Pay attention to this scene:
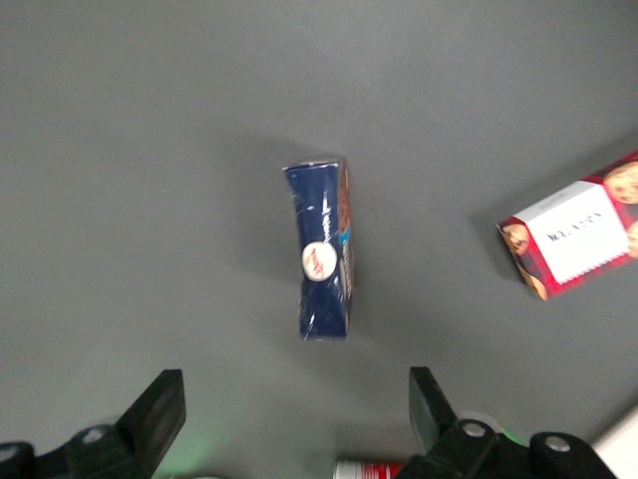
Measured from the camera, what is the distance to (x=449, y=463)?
86 mm

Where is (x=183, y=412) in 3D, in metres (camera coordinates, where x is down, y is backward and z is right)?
(0.065, -0.150, -0.054)

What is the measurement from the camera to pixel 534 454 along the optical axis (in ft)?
0.308

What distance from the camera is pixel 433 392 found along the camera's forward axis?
0.124 m

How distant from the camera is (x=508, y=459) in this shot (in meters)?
0.098

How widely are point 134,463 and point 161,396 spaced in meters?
0.044

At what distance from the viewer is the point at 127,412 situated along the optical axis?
0.385ft

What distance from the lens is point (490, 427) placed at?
0.347 feet

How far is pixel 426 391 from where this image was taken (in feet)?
0.412

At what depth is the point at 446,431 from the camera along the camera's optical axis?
10.5 cm

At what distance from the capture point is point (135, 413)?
11.7cm

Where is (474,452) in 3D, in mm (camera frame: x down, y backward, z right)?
(51, -94, 37)

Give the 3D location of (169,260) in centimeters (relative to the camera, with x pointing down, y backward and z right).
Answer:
(1.7, -40.6, -16.0)

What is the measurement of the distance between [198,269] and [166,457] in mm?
259
